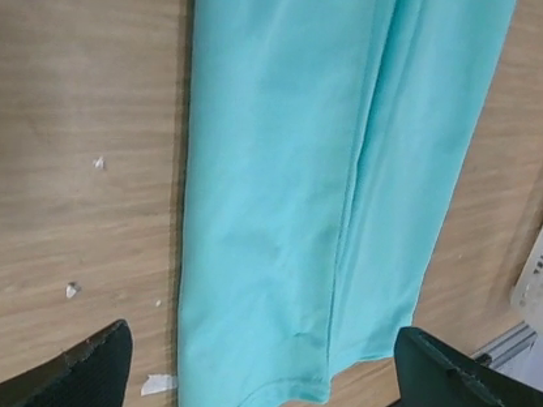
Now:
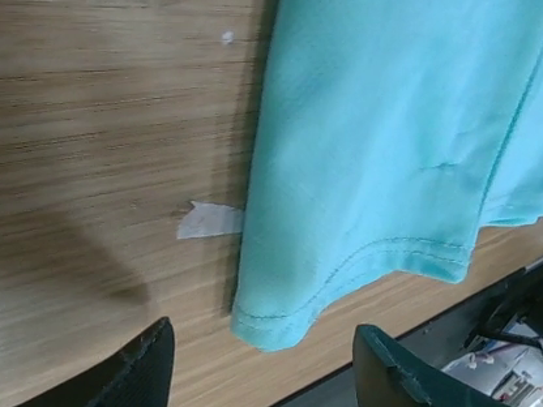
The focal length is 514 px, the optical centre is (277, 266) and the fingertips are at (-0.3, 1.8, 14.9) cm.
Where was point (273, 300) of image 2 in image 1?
out of view
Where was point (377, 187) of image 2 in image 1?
[257, 352]
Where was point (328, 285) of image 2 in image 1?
out of view
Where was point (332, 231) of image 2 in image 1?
[229, 381]
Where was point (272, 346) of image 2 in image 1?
out of view
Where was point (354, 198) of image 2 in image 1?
[240, 362]
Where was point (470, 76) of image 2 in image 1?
[297, 290]
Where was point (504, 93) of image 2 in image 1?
[321, 294]
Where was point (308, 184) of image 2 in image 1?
[208, 359]
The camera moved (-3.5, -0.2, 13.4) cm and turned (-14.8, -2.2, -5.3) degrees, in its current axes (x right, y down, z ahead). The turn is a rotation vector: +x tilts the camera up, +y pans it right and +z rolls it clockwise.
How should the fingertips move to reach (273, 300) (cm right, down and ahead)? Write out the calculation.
Match in image 1: out of view, so can't triangulate
Depth by eye ≈ 16.0 cm
Right of the camera = (x − centre x) × depth ÷ focal length = (273 − 277) × 16.0 ÷ 514 = -0.1 cm
Down from the camera = (y − centre y) × depth ÷ focal length = (300 − 266) × 16.0 ÷ 514 = 1.1 cm
Offset = (right, down, depth) − fingertips = (-0.1, 1.1, 16.0) − (-0.3, 1.8, 14.9) = (0.2, -0.7, 1.1) cm
Between the fingers? maybe
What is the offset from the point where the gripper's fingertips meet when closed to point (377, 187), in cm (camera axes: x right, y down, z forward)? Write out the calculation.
Match in image 1: (257, 352)
Lens distortion: small
With the camera's turn undone = (257, 352) rotated by (14.8, 2.2, 5.3) degrees = (275, 217)
Shift in x = 275 − 377 = -102 px
Pixels from centre = 275 − 277 = -2 px
Depth = (focal length × move right − pixels from centre × move ahead) ÷ shift = (514 × (-3.5) − (-2) × 13.4) ÷ (-102) = (-1799 − (-26.8)) ÷ (-102) = -1772.2 ÷ (-102) = 17.4 cm
Right of the camera = (x − centre x) × depth ÷ focal length = (377 − 277) × 17.4 ÷ 514 = 3.4 cm
Down from the camera = (y − centre y) × depth ÷ focal length = (187 − 266) × 17.4 ÷ 514 = -2.7 cm
Offset = (right, down, depth) − fingertips = (3.4, -2.7, 17.4) − (-0.3, 1.8, 14.9) = (3.7, -4.5, 2.5) cm
Between the fingers? no
